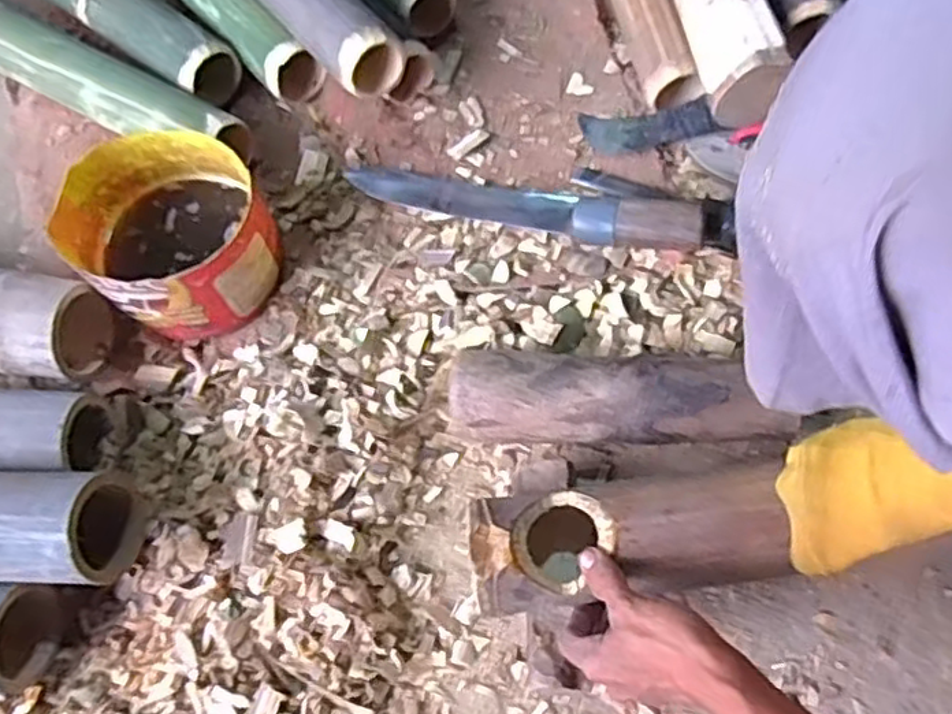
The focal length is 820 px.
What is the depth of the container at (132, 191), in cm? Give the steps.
Opposite edges: (47, 234), (280, 234)
True span ≈ 19.9 cm
Apparent span = 280 - 47 = 233 px
Distance = focal length · true span / apparent span = 820 · 19.9 / 233 = 70.0 cm
